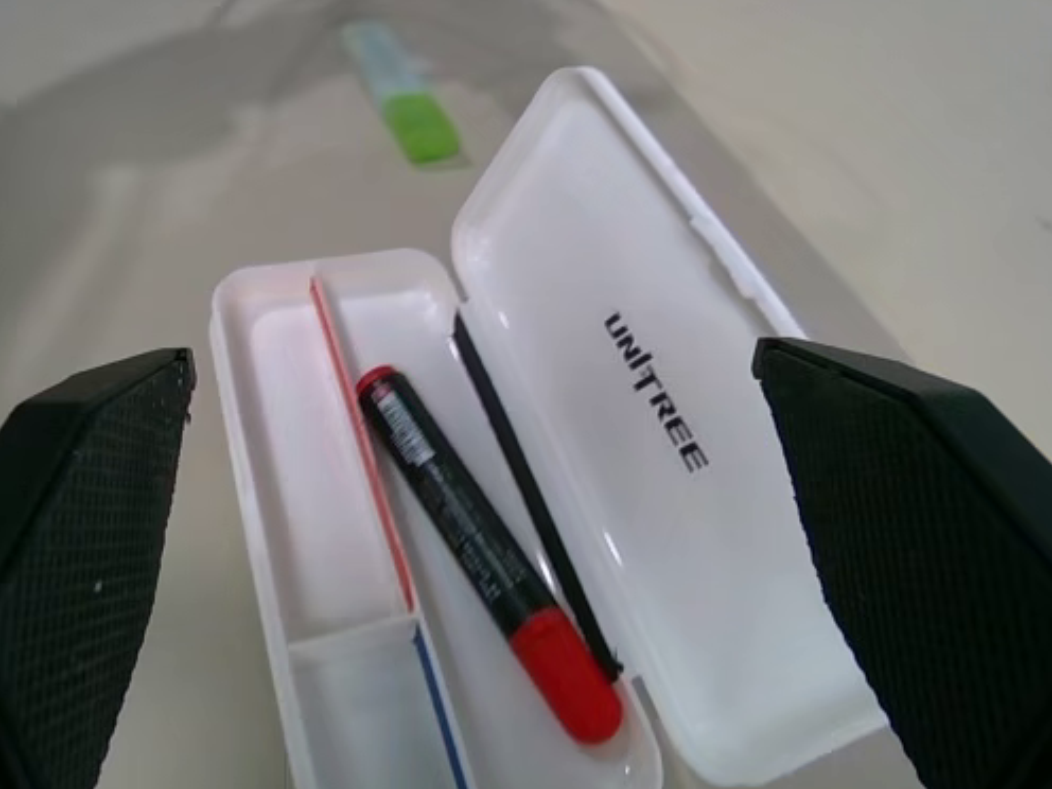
Actual length of the red marker, please. (in inches) Number only.
4.8
The red marker — how wide is it in reality? (in inches) Number only.
0.6
How much distance separates the camera from the pencil case? (in inches) Number only.
8.9
